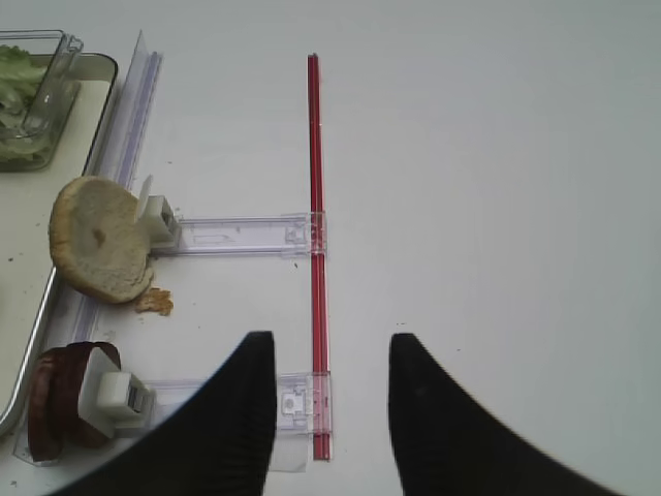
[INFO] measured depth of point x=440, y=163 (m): 0.457
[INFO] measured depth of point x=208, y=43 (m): 0.548
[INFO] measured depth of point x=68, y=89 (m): 0.480
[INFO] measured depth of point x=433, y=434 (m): 0.078
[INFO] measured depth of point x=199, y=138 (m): 0.467
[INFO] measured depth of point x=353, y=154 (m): 0.461
